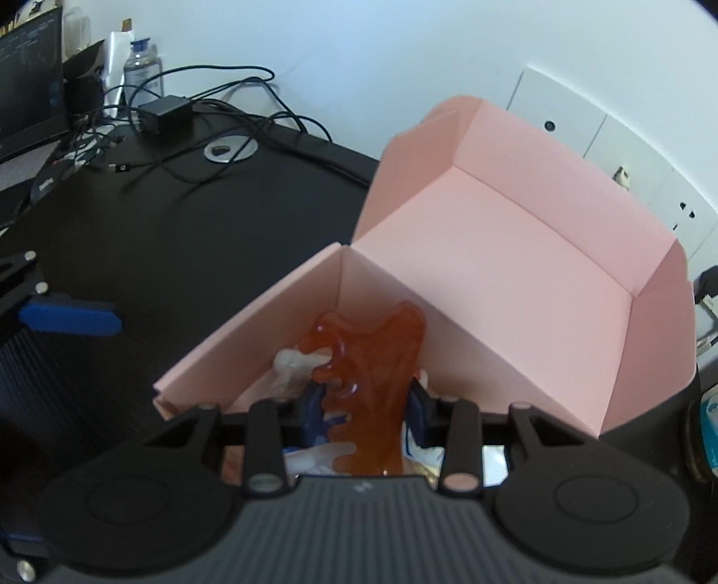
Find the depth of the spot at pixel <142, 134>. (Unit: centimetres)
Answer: About 31.2 centimetres.
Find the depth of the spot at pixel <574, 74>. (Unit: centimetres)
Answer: About 19.5 centimetres.
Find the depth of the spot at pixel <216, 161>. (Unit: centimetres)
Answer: About 29.0 centimetres.
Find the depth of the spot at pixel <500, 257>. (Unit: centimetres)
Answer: About 17.6 centimetres.
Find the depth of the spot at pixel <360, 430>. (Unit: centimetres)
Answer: About 12.3 centimetres.
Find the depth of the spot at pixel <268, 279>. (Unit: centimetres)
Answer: About 22.2 centimetres.
